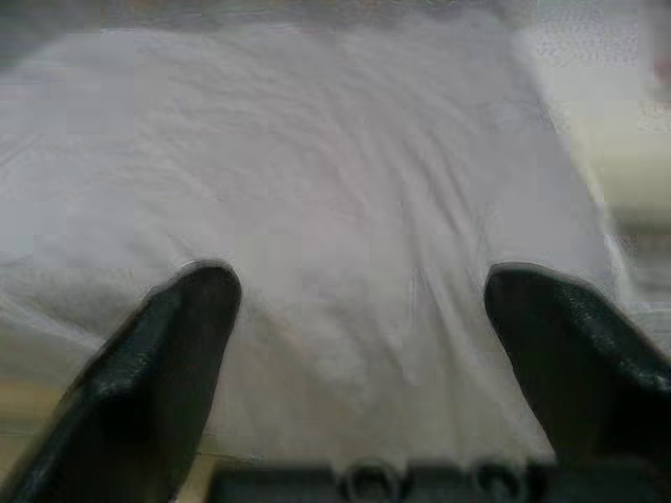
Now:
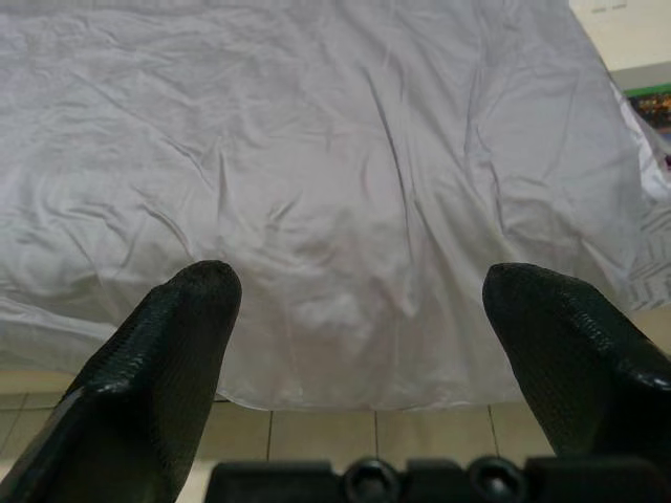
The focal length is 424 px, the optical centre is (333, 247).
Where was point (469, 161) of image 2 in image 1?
[478, 258]
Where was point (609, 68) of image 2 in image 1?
[598, 201]
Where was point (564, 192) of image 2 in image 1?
hidden
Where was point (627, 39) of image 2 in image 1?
[613, 181]
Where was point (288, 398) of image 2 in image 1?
[282, 455]
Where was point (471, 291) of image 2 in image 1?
[469, 371]
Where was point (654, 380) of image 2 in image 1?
on the gripper
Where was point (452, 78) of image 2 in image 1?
[469, 188]
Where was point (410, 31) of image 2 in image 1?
[436, 145]
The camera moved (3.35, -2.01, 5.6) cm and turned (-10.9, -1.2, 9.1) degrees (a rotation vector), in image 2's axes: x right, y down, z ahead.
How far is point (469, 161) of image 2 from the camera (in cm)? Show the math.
In image 1: (478, 258)
Lens distortion: small
With the camera's turn undone = (478, 258) rotated by (10.9, 1.2, -9.1) degrees = (484, 152)
Parallax in x = 484 − 469 = 15 px
Pixels from centre = 484 − 333 = 151 px
Depth = (focal length × move right − pixels from centre × move ahead) ÷ parallax = (424 × 3.35 − 151 × 5.6) ÷ 15 = (1420.4 − 845.6) ÷ 15 = 574.8 ÷ 15 = 38.3 cm
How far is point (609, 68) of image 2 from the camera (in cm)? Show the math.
In image 1: (598, 201)
Lens distortion: small
With the camera's turn undone = (598, 201) rotated by (10.9, 1.2, -9.1) degrees = (606, 70)
Parallax in x = 606 − 609 = -3 px, too small to triangulate
Estimated depth ≈ 42.9 cm
